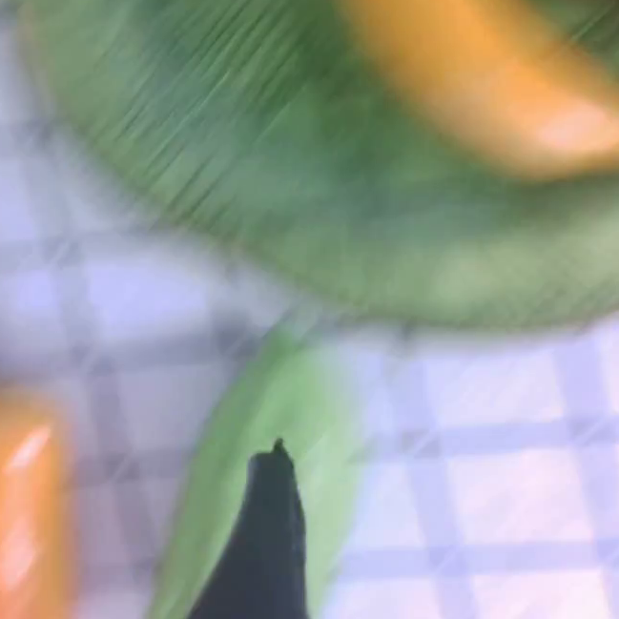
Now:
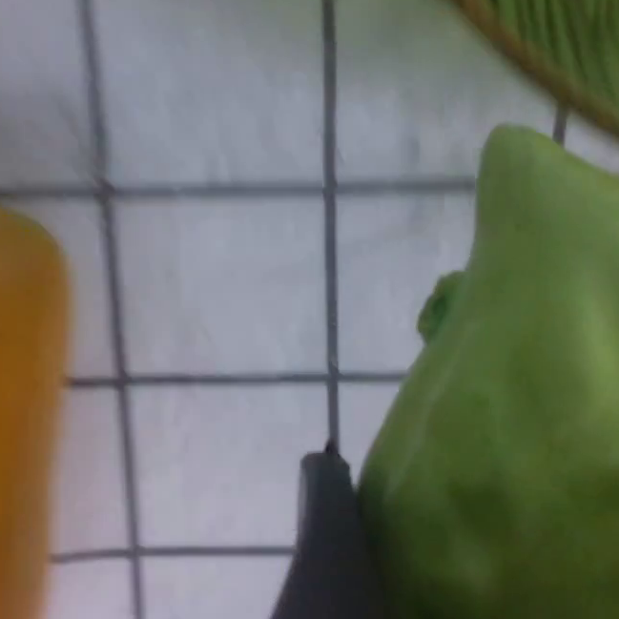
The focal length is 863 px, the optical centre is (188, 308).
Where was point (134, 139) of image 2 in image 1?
[90, 341]
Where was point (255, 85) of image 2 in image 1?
[153, 305]
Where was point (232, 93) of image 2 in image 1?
[141, 311]
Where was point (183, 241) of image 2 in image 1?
[129, 397]
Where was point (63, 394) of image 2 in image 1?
[72, 493]
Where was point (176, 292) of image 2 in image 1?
[130, 427]
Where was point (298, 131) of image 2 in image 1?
[184, 328]
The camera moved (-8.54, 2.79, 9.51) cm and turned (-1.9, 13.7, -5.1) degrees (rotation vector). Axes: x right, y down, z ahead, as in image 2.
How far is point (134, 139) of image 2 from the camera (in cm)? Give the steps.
In image 1: (90, 341)
Lens distortion: small
With the camera's turn undone = (90, 341) rotated by (1.9, -13.7, 5.1) degrees = (-130, 294)
Shift in x = -130 - 134 = -264 px
Pixels from centre = -130 - 188 = -318 px
Depth = (focal length × move right - pixels from centre × move ahead) / shift = (863 × (-8.54) - (-318) × 9.51) / (-264) = (-7370.02 - (-3024.18)) / (-264) = -4345.84 / (-264) = 16.5 cm
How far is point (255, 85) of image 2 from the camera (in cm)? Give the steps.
In image 1: (153, 305)
Lens distortion: small
With the camera's turn undone = (153, 305) rotated by (1.9, -13.7, 5.1) degrees = (-58, 263)
Shift in x = -58 - 255 = -313 px
Pixels from centre = -58 - 188 = -246 px
Depth = (focal length × move right - pixels from centre × move ahead) / shift = (863 × (-8.54) - (-246) × 9.51) / (-313) = (-7370.02 - (-2339.46)) / (-313) = -5030.56 / (-313) = 16.1 cm
